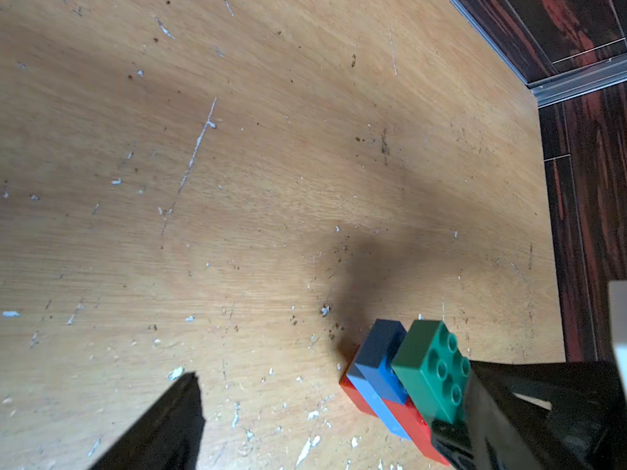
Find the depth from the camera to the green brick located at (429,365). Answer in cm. about 17.7 cm
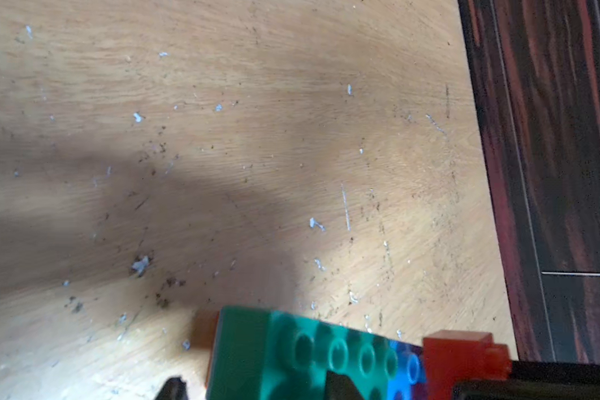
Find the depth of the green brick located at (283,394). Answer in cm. about 9.4 cm
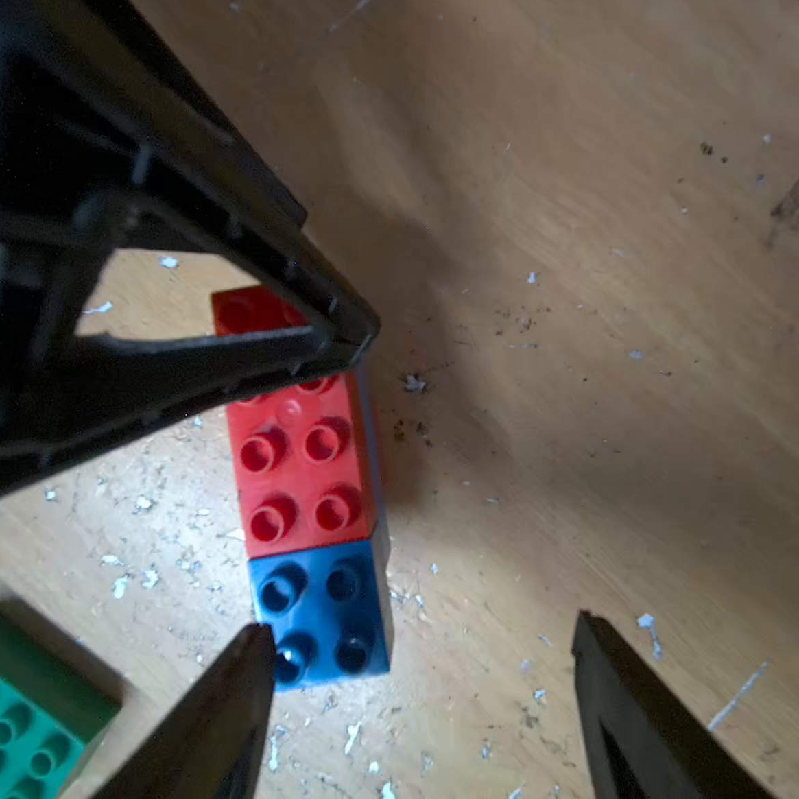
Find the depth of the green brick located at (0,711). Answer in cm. about 15.4 cm
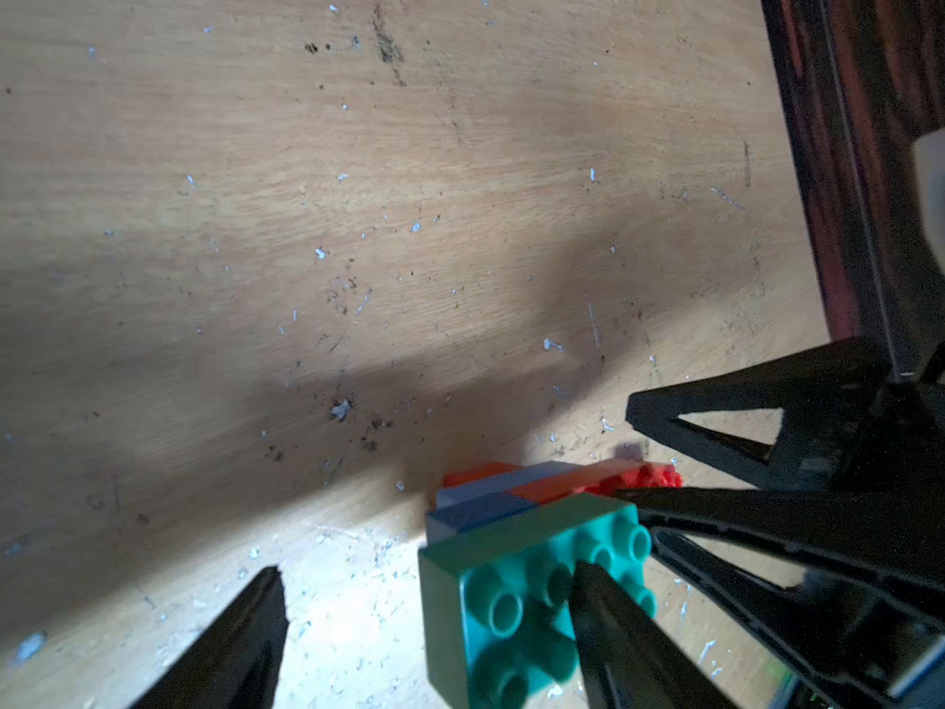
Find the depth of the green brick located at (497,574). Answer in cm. about 8.3 cm
